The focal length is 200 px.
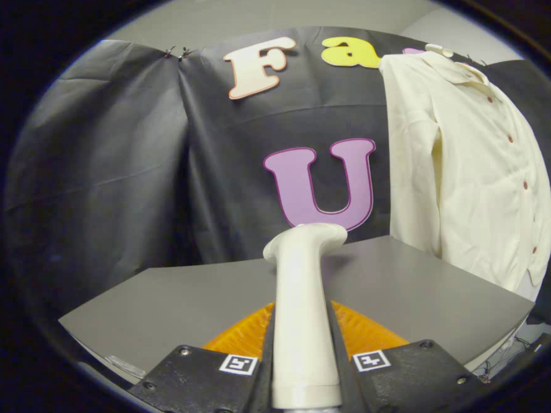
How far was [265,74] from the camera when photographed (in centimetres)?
54.7

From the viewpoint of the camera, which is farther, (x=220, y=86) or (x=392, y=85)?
(x=220, y=86)

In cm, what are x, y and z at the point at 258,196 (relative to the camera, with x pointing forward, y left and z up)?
(60.7, 5.1, 3.4)

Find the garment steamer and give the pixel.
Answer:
(304, 312)

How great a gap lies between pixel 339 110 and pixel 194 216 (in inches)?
21.26

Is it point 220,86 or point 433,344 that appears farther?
point 220,86

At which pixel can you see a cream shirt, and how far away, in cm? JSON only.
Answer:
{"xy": [463, 163], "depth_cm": 16.8}

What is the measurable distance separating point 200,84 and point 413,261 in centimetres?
83.6

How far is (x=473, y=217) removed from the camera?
161 millimetres

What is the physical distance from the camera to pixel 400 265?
0.648 ft

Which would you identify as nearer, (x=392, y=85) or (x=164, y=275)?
(x=392, y=85)

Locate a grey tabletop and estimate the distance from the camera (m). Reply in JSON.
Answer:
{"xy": [413, 294], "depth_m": 0.133}

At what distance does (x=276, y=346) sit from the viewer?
80mm

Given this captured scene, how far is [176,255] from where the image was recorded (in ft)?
1.511

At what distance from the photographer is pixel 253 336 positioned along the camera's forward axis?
0.092 meters

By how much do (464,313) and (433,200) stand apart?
0.159 m

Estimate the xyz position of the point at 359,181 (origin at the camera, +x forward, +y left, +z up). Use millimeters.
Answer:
(513, -225, 80)

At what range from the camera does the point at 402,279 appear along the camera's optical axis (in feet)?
0.539

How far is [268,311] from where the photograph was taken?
12.3 cm

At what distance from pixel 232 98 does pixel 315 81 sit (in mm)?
270
